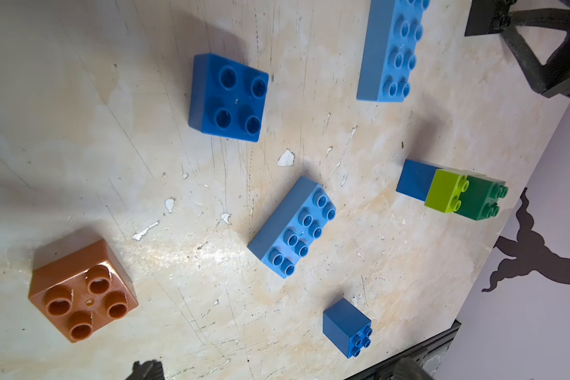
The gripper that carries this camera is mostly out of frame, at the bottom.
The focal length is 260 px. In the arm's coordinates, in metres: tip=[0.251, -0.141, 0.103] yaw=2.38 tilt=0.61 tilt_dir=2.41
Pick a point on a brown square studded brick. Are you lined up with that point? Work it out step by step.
Brown square studded brick: at (82, 291)
Spot straight below the gripper: (189, 256)
Offset right in the picture ≈ -0.053 m
Offset up in the picture ≈ 0.012 m (measured in the arm's xy plane; from this camera angle, the point appears below the landing spot)
Picture right, in the arm's axes = (cos(yaw), sin(yaw)) = (cos(2.38), sin(2.38)) = (-0.724, 0.690)
Picture up, in the arm's axes = (-sin(yaw), cos(yaw)) = (-0.690, -0.724)
Move = offset right · picture right + offset up · picture up = -0.053 · (-0.724, 0.690) + 0.012 · (-0.690, -0.724) = (0.030, -0.045) m
Goal = tip + move = (0.251, -0.141) + (0.030, -0.045) = (0.281, -0.186) m
Length of the move = √(0.030² + (-0.045)²) = 0.054 m
Lined up (within 0.02 m)? 0.054 ≥ 0.02, so no
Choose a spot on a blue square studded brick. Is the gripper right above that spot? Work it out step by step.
Blue square studded brick: at (227, 98)
Spot straight below the gripper: (189, 256)
Offset right in the picture ≈ 0.023 m
Offset up in the picture ≈ 0.084 m
Picture right, in the arm's axes = (cos(yaw), sin(yaw)) = (cos(2.38), sin(2.38)) = (-0.724, 0.690)
Picture up, in the arm's axes = (-sin(yaw), cos(yaw)) = (-0.690, -0.724)
Move = offset right · picture right + offset up · picture up = 0.023 · (-0.724, 0.690) + 0.084 · (-0.690, -0.724) = (-0.075, -0.045) m
Goal = tip + move = (0.251, -0.141) + (-0.075, -0.045) = (0.176, -0.186) m
Length of the move = √((-0.075)² + (-0.045)²) = 0.087 m
Lined up (within 0.02 m)? 0.087 ≥ 0.02, so no
